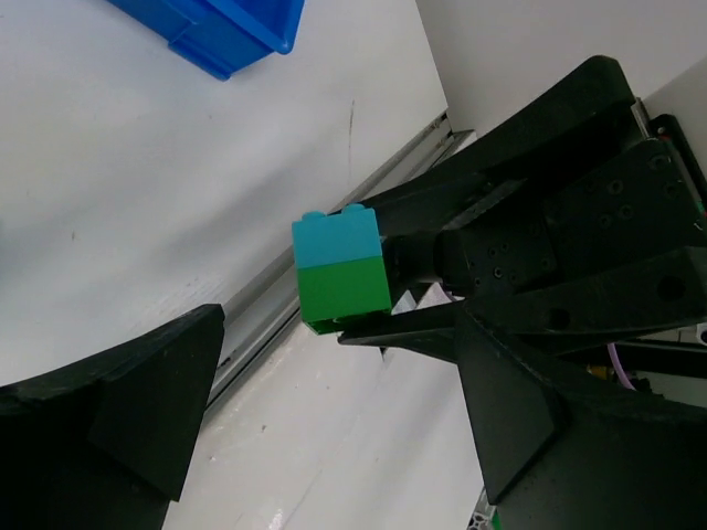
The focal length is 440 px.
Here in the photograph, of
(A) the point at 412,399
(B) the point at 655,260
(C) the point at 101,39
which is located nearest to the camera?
(B) the point at 655,260

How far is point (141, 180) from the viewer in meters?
0.319

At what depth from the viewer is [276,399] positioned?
1.325ft

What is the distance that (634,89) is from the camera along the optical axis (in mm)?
559

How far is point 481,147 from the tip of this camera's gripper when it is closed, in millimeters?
86

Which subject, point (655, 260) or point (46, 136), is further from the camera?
point (46, 136)

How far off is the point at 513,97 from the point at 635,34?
0.542 feet

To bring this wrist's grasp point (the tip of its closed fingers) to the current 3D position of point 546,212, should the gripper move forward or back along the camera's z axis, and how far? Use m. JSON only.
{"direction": "forward", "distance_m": 0.025}

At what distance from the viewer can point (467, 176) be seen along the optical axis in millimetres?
167

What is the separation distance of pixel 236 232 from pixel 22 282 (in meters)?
0.160

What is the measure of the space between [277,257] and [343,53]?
250 mm

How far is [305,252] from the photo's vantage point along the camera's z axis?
15.7 cm

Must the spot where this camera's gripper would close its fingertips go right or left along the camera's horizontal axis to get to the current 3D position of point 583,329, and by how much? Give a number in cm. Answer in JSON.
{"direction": "right", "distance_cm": 8.0}

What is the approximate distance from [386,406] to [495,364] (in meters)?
0.462

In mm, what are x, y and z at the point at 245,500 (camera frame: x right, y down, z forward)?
(-95, 204, 378)

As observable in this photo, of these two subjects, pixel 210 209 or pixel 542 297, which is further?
pixel 210 209

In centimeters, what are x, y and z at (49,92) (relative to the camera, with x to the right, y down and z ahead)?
(-19.5, -11.4, 27.5)

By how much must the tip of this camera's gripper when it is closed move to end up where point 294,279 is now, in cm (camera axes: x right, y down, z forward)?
(-5.3, -0.6, 28.8)

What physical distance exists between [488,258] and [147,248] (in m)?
0.248

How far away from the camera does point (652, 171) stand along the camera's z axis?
0.458 ft

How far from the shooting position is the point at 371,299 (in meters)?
0.152

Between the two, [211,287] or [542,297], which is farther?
[211,287]

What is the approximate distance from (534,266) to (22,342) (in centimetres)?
29.5

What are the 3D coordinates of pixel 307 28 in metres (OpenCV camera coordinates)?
(-0.047, -0.249, 0.446)

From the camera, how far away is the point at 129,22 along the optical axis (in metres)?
0.313

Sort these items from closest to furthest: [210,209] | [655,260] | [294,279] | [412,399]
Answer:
[655,260] < [210,209] < [294,279] < [412,399]

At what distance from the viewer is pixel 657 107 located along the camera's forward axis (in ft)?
0.497
